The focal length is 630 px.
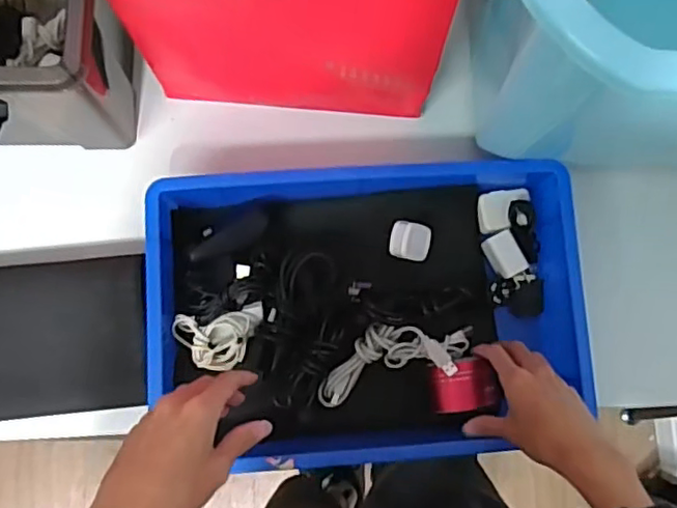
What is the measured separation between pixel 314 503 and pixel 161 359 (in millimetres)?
397

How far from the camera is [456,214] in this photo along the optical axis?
697 mm

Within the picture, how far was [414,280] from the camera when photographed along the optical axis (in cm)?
68.8

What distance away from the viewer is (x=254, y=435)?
497 millimetres

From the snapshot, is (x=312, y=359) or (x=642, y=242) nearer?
(x=312, y=359)

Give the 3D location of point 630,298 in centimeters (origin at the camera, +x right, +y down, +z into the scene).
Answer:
(35.8, 5.4, 76.0)

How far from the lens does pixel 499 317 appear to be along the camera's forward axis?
2.343ft

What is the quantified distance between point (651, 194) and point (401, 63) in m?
0.34

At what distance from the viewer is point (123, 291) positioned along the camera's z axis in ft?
2.16

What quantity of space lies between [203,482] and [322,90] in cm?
43.1

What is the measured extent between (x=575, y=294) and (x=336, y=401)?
27.3 centimetres

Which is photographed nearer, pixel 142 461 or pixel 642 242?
pixel 142 461

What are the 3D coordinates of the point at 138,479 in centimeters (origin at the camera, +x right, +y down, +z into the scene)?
(-13.0, 14.7, 42.0)

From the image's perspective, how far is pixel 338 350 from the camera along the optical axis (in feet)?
2.15

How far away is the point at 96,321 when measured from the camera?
0.66 metres

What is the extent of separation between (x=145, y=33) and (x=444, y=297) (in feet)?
1.30

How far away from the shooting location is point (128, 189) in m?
0.76

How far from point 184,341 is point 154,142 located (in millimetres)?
240

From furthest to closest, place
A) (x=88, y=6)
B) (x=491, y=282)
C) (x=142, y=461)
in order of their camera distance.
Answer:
1. (x=491, y=282)
2. (x=88, y=6)
3. (x=142, y=461)

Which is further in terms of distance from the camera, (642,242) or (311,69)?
(642,242)

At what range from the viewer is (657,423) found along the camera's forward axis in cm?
139.8

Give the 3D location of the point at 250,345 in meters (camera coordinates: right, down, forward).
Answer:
(-0.090, 0.094, 0.652)

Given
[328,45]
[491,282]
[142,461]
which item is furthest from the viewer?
[491,282]
